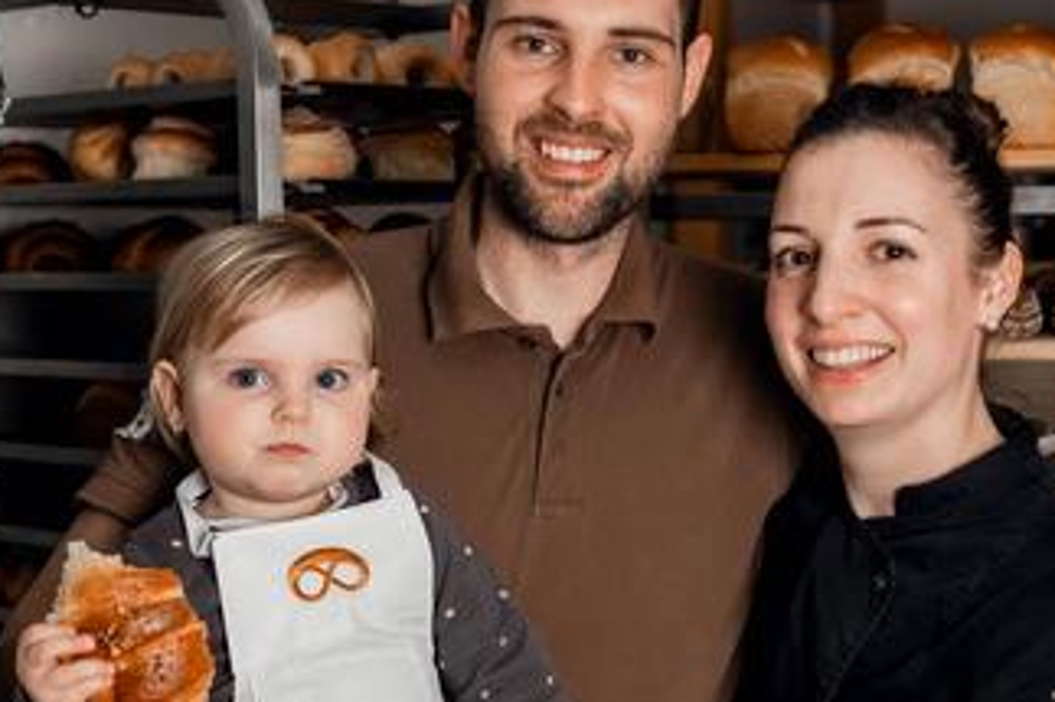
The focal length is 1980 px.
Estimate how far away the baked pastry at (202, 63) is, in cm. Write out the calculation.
Endpoints: (160, 69), (236, 63)
Actual size ≈ 10.6 cm
Size in pixels = √((236 - 160)² + (69 - 63)²) = 76 px
Distance = focal length · actual size / size in pixels = 1980 · 10.6 / 76 = 276.2 cm
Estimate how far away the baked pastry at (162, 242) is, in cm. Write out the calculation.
Endpoints: (118, 271), (179, 216)
Actual size ≈ 11.3 cm
Size in pixels = √((179 - 118)² + (271 - 216)²) = 82 px
Distance = focal length · actual size / size in pixels = 1980 · 11.3 / 82 = 272.9 cm
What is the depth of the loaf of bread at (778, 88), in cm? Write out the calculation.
Endpoints: (778, 35), (778, 154)
Actual size ≈ 19.3 cm
Size in pixels = 154 - 35 = 119 px
Distance = focal length · actual size / size in pixels = 1980 · 19.3 / 119 = 321.1 cm
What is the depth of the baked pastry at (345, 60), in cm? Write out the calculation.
Endpoints: (307, 50), (376, 50)
Actual size ≈ 9.9 cm
Size in pixels = 376 - 307 = 69 px
Distance = focal length · actual size / size in pixels = 1980 · 9.9 / 69 = 284.1 cm
